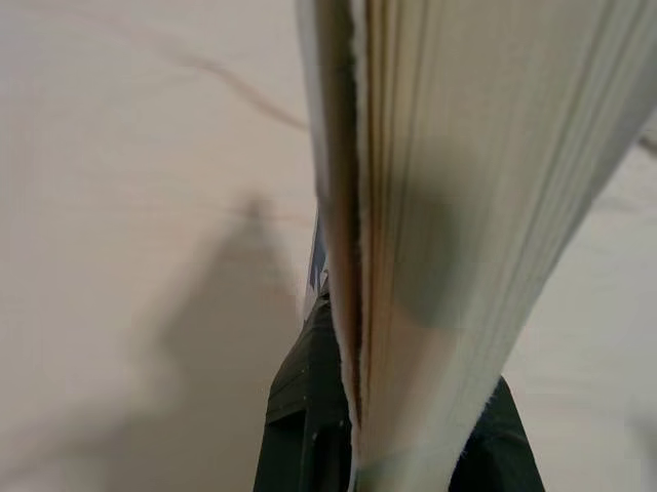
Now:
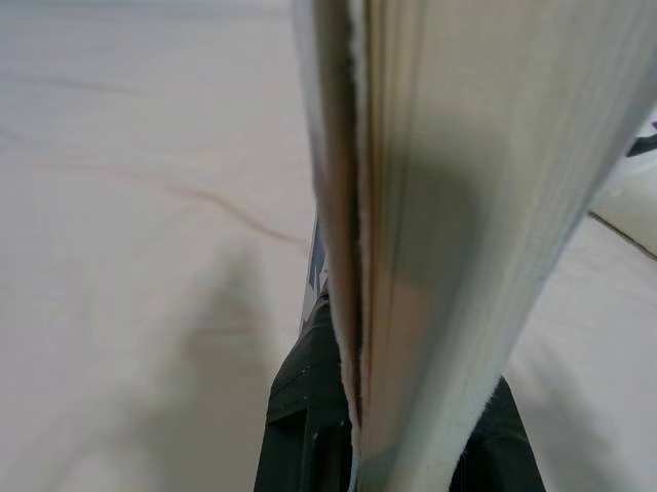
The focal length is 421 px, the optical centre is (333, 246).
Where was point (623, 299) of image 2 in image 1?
out of view
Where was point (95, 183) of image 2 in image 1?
[96, 35]
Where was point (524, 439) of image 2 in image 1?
on the gripper
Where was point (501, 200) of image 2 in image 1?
moved
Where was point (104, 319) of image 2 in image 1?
[71, 167]
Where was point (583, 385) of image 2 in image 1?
out of view
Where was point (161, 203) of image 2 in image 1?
[173, 66]
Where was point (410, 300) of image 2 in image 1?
moved
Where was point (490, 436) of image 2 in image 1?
on the gripper
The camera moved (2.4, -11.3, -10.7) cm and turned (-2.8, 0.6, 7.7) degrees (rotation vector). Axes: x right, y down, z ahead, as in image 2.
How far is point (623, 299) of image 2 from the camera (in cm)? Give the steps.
Match in image 1: out of view, so can't triangulate
Depth by eye ≈ 46.3 cm
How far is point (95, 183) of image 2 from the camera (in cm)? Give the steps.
Match in image 1: (96, 35)
Lens distortion: small
Corrected for the turn = (96, 35) rotated by (2.8, -0.6, -7.7) degrees = (56, 43)
Parallax in y = 43 - 183 = -140 px
Pixels from centre = 43 - 246 = -203 px
Depth = (focal length * move down - pixels from centre * move ahead) / parallax = (421 * (-11.3) - (-203) * (-10.7)) / (-140) = (-4757.3 - 2172.1) / (-140) = -6929.4 / (-140) = 49.5 cm
